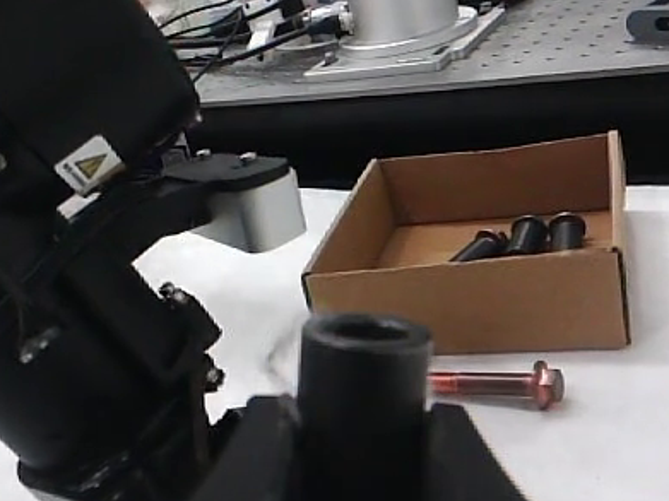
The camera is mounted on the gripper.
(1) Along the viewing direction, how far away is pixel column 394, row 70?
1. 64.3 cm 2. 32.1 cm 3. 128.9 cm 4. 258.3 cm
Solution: 1
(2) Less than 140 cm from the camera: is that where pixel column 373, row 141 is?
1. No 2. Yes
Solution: 2
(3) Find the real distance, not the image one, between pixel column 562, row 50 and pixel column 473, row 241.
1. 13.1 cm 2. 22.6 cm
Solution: 2
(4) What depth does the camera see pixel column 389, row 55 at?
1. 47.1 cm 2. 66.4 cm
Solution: 2
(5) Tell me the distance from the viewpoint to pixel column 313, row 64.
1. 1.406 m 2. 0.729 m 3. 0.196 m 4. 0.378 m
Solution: 2
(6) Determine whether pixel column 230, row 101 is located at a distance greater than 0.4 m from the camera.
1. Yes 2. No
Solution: 1
